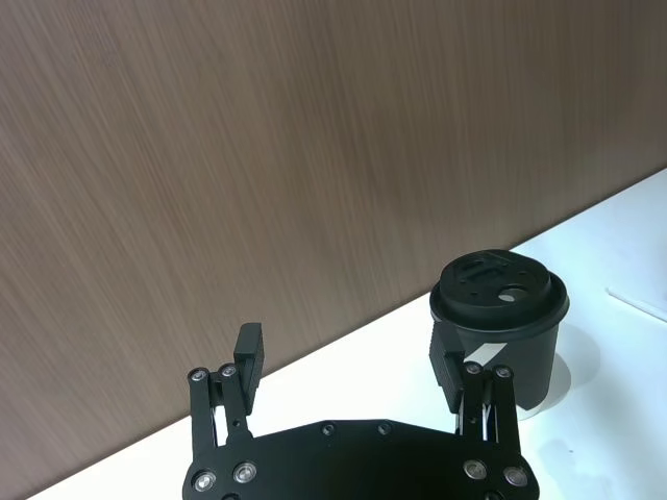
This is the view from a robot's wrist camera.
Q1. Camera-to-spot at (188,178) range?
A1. 0.340 meters

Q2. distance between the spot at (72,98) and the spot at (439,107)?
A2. 0.327 meters

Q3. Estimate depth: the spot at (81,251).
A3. 0.323 meters

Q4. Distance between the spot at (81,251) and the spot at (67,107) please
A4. 0.108 meters

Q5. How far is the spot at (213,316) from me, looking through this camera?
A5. 0.385 meters

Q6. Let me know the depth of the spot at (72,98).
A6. 0.292 meters

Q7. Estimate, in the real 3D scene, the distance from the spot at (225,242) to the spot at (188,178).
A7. 0.064 meters

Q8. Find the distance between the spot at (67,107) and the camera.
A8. 0.292 meters

